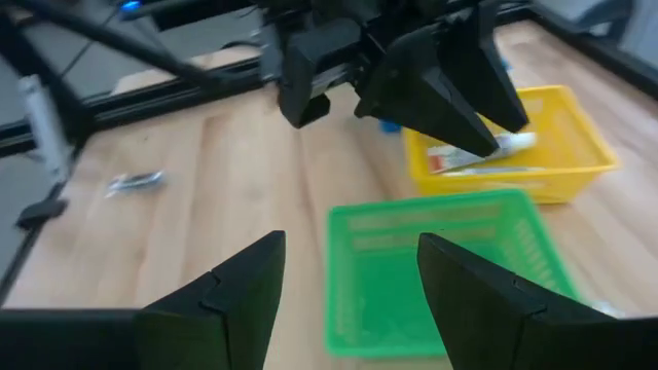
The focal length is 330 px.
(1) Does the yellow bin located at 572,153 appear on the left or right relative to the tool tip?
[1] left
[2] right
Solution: [2]
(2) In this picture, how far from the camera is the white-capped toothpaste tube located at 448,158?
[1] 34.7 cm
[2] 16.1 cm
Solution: [1]
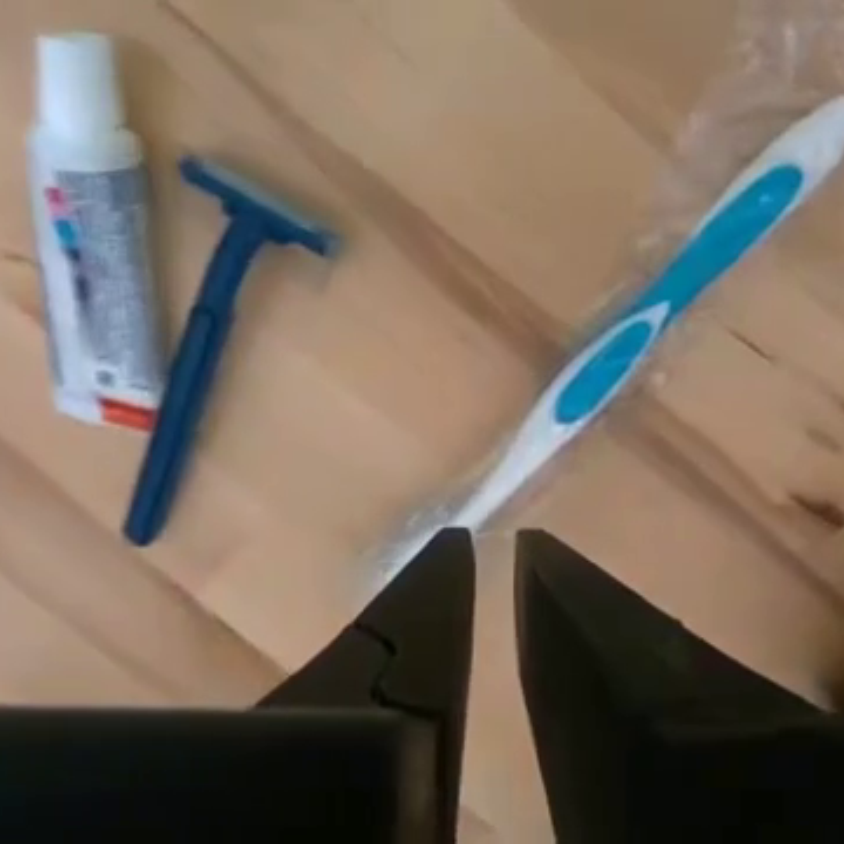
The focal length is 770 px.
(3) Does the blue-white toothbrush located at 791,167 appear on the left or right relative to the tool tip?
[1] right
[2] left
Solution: [1]
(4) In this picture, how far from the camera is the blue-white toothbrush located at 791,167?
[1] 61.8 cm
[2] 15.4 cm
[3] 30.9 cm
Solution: [2]
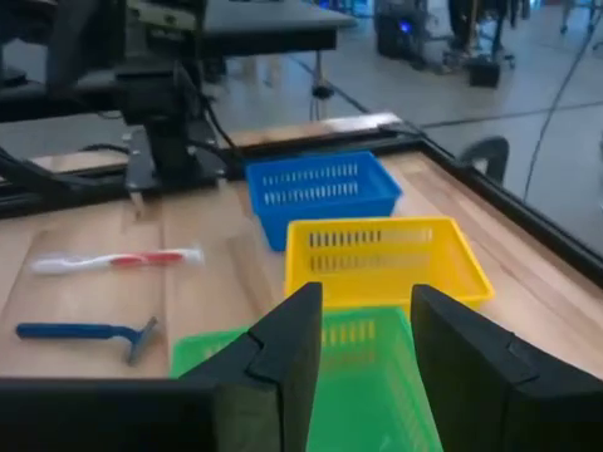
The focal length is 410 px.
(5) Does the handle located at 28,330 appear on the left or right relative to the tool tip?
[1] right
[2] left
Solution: [2]
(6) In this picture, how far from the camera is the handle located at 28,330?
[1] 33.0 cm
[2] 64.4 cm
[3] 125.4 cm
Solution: [1]
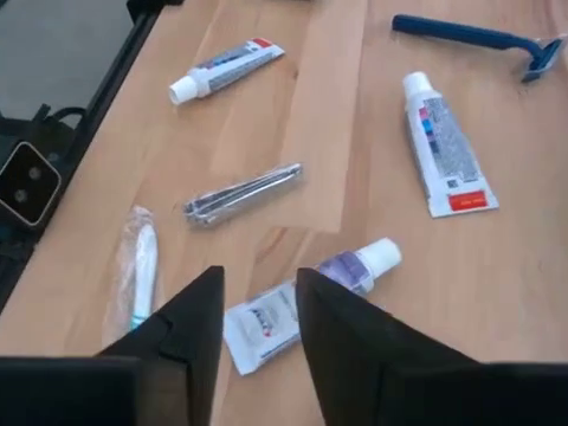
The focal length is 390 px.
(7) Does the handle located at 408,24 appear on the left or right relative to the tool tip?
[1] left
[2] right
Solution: [2]
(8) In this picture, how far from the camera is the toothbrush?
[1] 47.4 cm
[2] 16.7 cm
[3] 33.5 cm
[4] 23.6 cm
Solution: [4]
